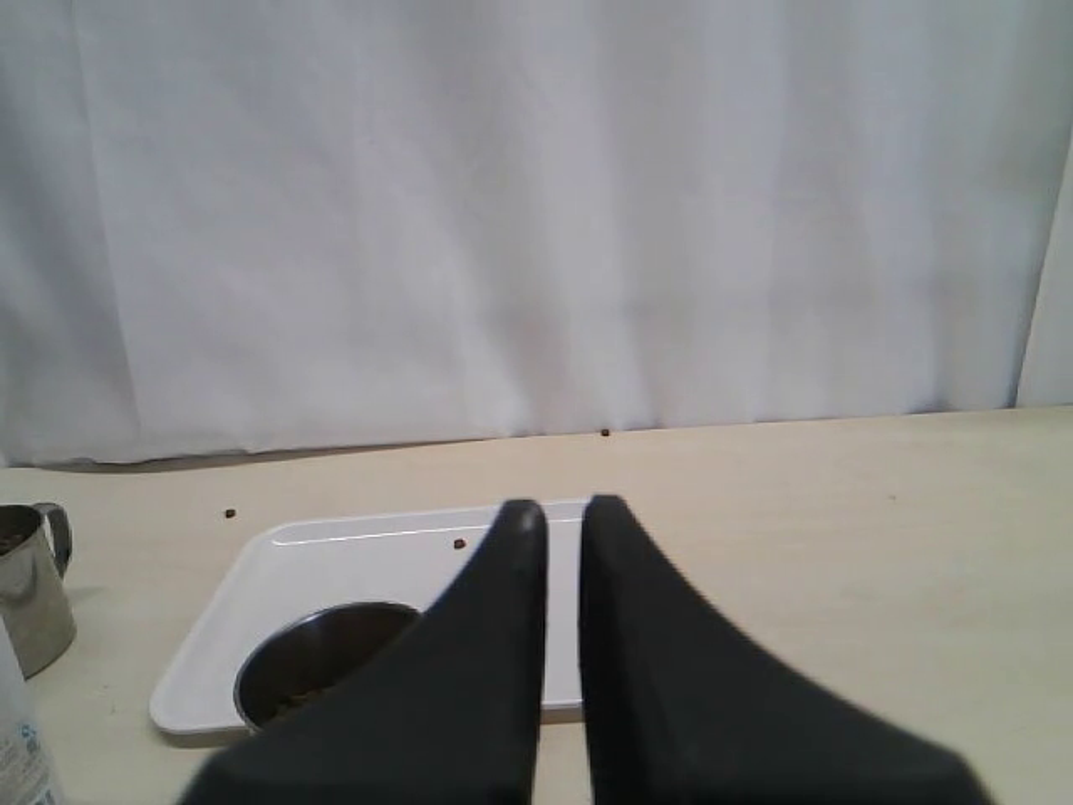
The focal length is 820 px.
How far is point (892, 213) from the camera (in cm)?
65.2
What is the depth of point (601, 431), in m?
0.736
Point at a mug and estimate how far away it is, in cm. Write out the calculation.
Position in the image: (36, 607)
Endpoints: (33, 505), (39, 670)
Size in the image = √((39 - 33)² + (670 - 505)²) = 165 px
Actual size ≈ 9.6 cm
Distance = focal length · actual size / size in the image = 820 · 9.6 / 165 = 47.7 cm
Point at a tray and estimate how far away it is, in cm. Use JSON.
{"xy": [299, 569], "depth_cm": 56.2}
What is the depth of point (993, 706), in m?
0.404
